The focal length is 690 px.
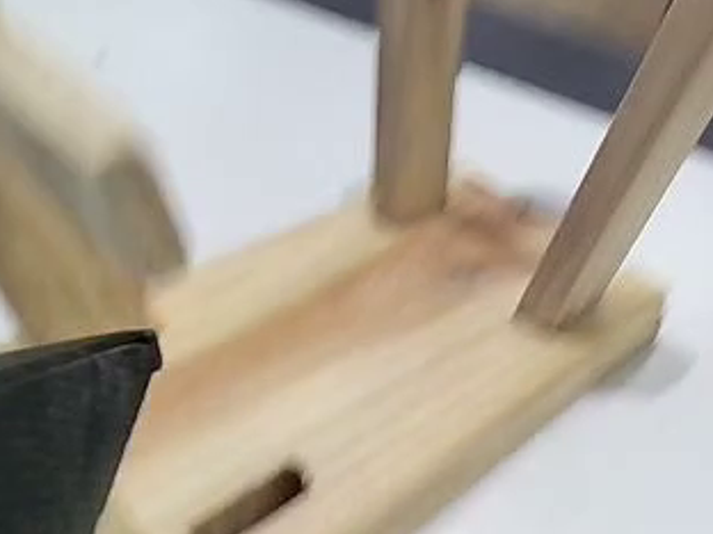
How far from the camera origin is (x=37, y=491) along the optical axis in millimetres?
81

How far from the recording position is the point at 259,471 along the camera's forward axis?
0.742ft

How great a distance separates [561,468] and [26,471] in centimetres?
20.4

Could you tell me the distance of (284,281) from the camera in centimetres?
29.9

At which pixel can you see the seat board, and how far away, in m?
(359, 384), 0.253 m

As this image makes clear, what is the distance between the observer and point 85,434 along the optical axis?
0.089m

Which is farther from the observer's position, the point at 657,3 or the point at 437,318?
the point at 437,318

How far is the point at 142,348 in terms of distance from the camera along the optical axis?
101 mm

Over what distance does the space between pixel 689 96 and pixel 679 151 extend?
0.078 feet

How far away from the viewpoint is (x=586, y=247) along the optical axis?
0.796ft

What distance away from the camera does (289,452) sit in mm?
231

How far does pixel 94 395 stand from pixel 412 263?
222mm

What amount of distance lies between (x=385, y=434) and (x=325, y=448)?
0.066 ft

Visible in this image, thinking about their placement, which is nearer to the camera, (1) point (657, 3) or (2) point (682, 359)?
(1) point (657, 3)

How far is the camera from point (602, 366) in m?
0.272

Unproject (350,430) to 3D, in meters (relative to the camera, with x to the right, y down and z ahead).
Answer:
(-0.002, 0.055, 0.237)

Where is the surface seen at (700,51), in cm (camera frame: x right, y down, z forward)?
(9.9, -6.4, 19.1)
